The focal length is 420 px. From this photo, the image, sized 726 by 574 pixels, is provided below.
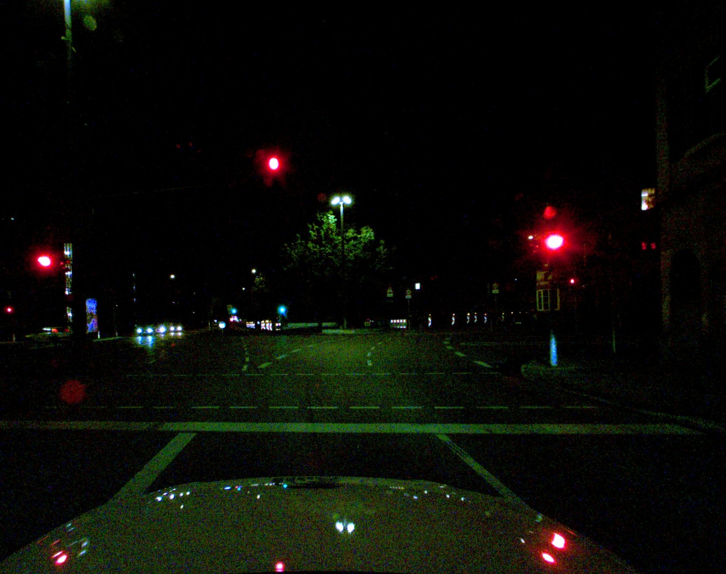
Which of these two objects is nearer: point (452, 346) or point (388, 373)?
point (388, 373)

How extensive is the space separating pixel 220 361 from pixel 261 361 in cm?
173

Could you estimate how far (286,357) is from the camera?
16056mm

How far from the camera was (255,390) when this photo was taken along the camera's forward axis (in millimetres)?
8700

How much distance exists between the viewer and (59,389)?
27.9 feet

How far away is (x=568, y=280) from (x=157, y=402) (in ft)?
99.1

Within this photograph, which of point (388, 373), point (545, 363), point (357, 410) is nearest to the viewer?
point (357, 410)

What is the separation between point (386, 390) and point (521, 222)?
20.3 ft

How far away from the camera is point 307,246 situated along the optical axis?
40186 millimetres

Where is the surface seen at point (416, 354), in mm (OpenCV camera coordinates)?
(1929, 2525, 16236)

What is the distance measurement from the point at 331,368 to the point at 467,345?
30.0 feet

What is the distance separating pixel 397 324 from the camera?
47.2 metres

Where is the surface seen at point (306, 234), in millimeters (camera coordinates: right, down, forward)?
(-6148, -5427, 44364)

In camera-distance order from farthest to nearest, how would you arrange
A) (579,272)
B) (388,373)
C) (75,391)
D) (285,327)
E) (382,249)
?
(285,327)
(382,249)
(579,272)
(388,373)
(75,391)

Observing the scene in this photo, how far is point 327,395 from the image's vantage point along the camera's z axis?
806cm

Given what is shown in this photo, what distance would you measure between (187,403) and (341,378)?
13.6 feet

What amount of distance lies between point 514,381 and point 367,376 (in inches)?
131

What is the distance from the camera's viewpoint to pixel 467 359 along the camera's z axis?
14357 mm

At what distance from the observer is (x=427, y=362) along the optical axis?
13.8m

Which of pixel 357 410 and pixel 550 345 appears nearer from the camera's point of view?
pixel 357 410

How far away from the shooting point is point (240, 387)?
29.7ft

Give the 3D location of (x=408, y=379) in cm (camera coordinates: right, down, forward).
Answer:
(105, 221, 1034)

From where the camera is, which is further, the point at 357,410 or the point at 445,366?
the point at 445,366
